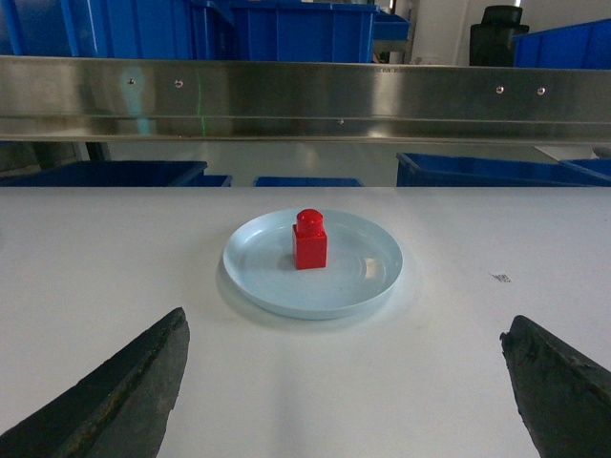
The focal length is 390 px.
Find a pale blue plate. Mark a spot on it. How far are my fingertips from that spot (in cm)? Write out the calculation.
Where the fingertips would meet: pixel (344, 325), depth ≈ 10.1 cm
Pale blue plate: pixel (363, 272), depth ≈ 39.7 cm
Forward = object depth - fingertip depth = 39.7 - 10.1 = 29.6 cm
Right of the fingertips ≈ 4.5 cm
Down from the fingertips ≈ 1.2 cm
Straight-line distance = sqrt(forward^2 + right^2 + down^2) = sqrt(29.6^2 + 4.5^2 + 1.2^2) = 30.0 cm
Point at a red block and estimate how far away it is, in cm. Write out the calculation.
Position in the image: (310, 241)
Edge pixels: (309, 208), (311, 268)
Apparent span = sqrt((311 - 309)^2 + (268 - 208)^2) = 60 px
Actual span ≈ 6.2 cm
Distance = focal length * actual span / apparent span = 390 * 6.2 / 60 = 40.3 cm
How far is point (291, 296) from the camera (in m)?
0.365
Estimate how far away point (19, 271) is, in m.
0.393
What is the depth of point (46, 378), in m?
0.288
